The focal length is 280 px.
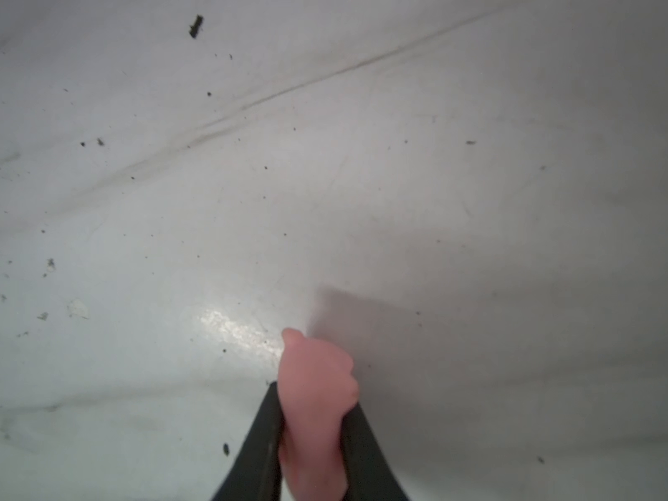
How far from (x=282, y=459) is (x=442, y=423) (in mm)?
55

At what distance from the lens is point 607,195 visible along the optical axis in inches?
3.46

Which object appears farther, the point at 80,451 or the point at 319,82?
the point at 80,451

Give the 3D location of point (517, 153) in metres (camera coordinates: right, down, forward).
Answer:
(0.055, -0.028, 0.090)

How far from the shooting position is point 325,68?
0.095m

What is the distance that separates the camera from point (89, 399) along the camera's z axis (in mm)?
124

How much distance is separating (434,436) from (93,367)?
14.7 cm

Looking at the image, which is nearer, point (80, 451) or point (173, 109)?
point (173, 109)

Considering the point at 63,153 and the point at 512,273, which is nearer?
the point at 512,273

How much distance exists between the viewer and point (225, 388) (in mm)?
112

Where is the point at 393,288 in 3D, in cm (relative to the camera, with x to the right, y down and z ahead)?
(1.9, 1.2, 9.9)

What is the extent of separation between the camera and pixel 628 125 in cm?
8.6

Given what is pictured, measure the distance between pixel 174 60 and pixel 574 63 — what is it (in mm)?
136

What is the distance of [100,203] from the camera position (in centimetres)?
11.4

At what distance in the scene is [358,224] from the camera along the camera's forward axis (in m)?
0.098

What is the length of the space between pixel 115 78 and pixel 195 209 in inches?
2.58

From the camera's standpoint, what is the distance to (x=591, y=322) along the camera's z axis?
0.092 meters

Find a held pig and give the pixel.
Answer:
(316, 368)
